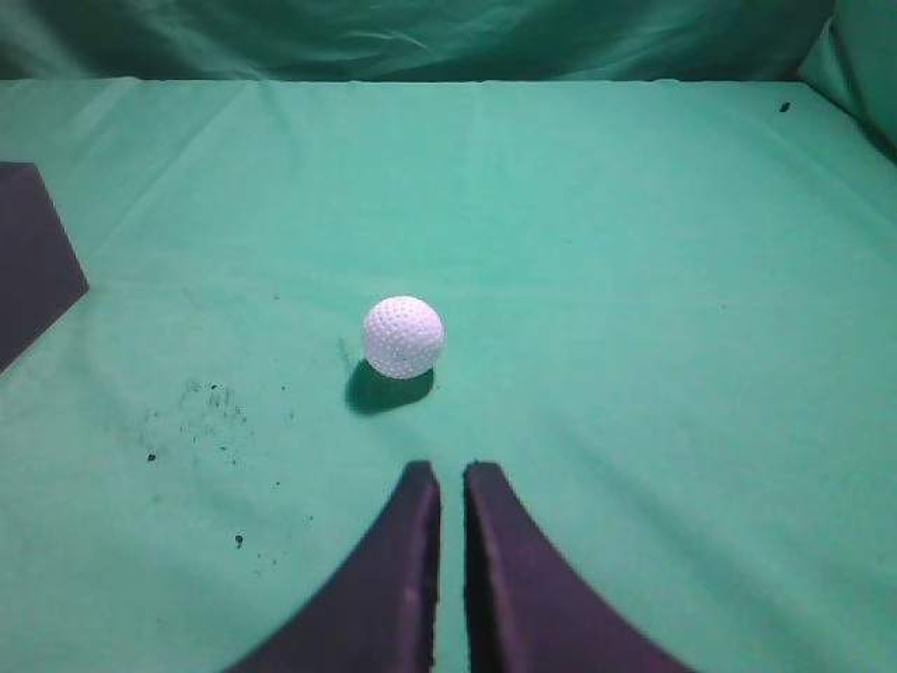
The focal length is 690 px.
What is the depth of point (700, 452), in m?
0.299
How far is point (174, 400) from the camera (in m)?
0.338
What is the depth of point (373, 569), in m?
0.081
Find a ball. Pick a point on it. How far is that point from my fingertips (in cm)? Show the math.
Where the fingertips would meet: at (445, 455), depth ≈ 12.1 cm
Ball: at (404, 338), depth ≈ 31.9 cm
Forward = object depth − fingertip depth = 31.9 − 12.1 = 19.8 cm
Right of the fingertips ≈ -2.1 cm
Down from the fingertips ≈ -1.3 cm
Distance = √(forward² + right² + down²) = √(19.8² + (-2.1)² + (-1.3)²) = 20.0 cm
